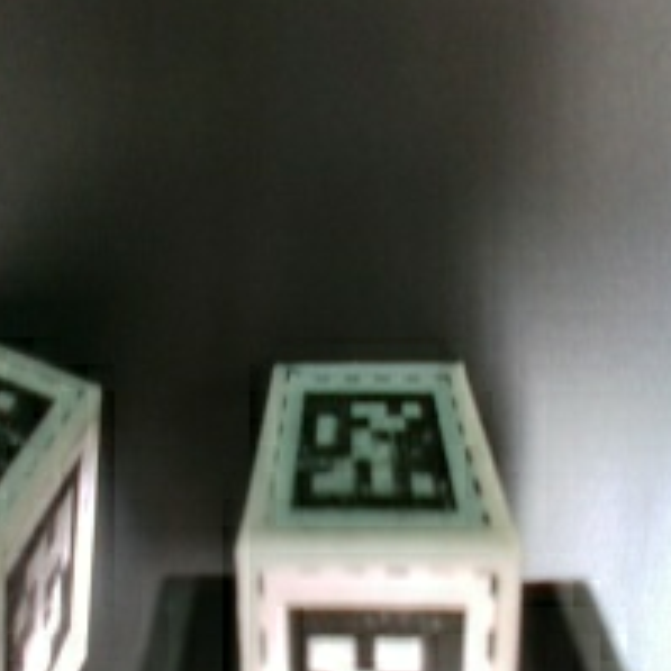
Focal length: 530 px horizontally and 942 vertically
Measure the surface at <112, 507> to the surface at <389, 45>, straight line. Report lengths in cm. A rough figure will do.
6

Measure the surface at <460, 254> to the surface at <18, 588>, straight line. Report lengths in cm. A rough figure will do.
7

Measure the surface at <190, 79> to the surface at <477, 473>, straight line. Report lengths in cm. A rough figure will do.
5

